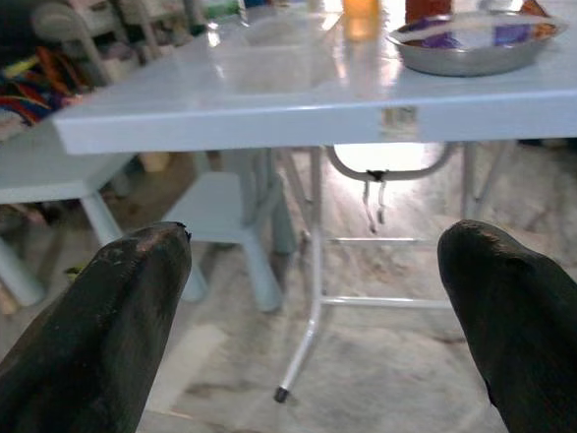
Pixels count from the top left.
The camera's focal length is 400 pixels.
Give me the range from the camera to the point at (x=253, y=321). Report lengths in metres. The point at (x=253, y=321) appears at a camera distance of 1.058 m.
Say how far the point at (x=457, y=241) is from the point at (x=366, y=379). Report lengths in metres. distance from the point at (x=457, y=241) to the point at (x=366, y=379) is roughly 0.885 m
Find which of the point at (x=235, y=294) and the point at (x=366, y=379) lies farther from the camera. As for the point at (x=235, y=294) and the point at (x=366, y=379), the farther away is the point at (x=235, y=294).
